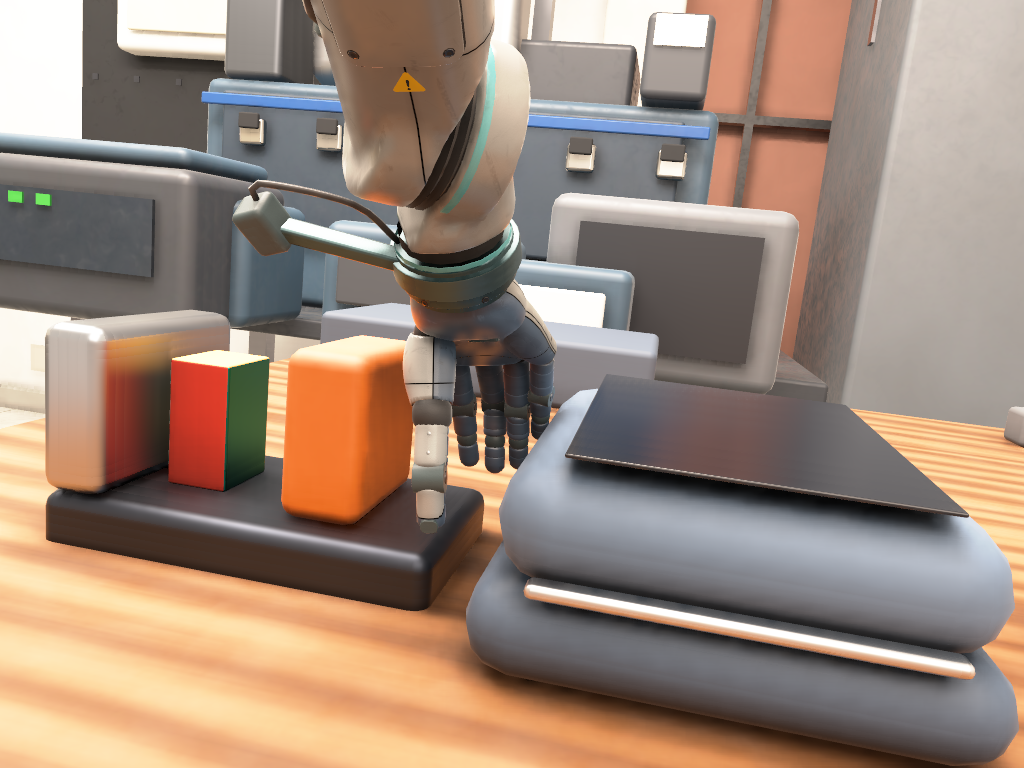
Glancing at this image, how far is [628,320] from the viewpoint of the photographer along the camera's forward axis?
4.277ft

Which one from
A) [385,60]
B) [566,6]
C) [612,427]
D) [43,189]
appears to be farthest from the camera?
[566,6]

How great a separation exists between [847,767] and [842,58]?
272.7 cm

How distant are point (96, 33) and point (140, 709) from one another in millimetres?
3548

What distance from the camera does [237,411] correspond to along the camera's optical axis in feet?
1.564

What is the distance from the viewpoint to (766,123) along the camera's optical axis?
106.65 inches

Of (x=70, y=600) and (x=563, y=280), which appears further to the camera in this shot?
(x=563, y=280)

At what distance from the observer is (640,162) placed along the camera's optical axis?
1.865 metres

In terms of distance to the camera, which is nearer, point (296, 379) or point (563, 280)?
point (296, 379)

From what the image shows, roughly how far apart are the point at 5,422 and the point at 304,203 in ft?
6.900

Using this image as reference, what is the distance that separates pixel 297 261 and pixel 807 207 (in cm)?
190.8

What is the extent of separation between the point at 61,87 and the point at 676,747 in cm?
380.6

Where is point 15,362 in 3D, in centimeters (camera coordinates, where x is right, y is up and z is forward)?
(-226.9, 9.8, 349.9)

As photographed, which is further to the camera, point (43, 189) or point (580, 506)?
point (43, 189)

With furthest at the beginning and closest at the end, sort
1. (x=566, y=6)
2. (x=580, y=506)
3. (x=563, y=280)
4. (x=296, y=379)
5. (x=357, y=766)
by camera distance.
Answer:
(x=566, y=6) > (x=563, y=280) > (x=296, y=379) > (x=580, y=506) > (x=357, y=766)

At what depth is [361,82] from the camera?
27.0 centimetres

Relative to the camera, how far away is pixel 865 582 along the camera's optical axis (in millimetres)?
304

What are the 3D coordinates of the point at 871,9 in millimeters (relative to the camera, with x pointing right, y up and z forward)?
(1038, 1081, 2210)

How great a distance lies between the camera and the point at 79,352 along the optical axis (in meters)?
0.428

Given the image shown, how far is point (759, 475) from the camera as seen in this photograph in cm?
32.2

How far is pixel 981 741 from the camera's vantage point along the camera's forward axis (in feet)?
1.001

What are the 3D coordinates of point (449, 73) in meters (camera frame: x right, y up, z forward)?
(-0.022, 0.107, 0.265)

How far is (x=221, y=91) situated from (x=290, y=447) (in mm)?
1972
